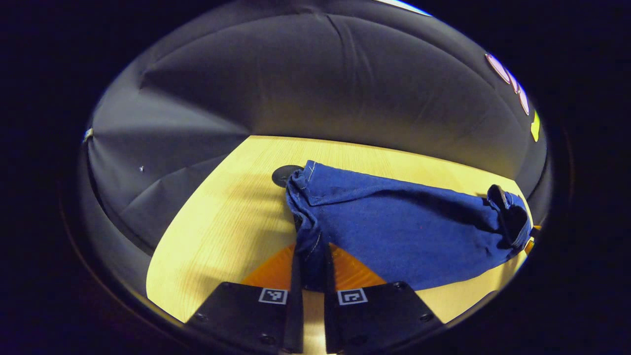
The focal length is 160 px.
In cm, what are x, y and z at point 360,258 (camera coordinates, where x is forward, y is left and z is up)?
(14.2, -4.9, -9.3)

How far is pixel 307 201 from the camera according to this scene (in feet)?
0.646

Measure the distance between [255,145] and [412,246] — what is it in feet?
1.100

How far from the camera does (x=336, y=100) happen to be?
0.219 meters

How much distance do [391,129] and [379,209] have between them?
174mm

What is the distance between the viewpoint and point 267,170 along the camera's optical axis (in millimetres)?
255

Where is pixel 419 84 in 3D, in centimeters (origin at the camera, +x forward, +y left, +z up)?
(15.3, -15.8, 16.4)

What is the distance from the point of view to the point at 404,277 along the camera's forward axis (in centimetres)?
11.7

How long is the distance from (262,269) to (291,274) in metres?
0.022

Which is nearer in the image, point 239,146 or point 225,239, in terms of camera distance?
point 225,239

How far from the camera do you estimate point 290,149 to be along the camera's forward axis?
29.2 centimetres

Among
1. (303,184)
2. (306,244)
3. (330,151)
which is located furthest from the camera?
(330,151)

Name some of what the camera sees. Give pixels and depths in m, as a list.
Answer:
- wooden table (221, 221): 0.178 m
- black cloth wall (320, 89): 0.203 m

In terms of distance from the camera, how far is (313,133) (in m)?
0.297

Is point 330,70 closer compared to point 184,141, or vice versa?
point 330,70

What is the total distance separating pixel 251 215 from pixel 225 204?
49 millimetres

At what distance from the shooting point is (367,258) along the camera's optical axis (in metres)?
0.142

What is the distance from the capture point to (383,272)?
12.7 centimetres
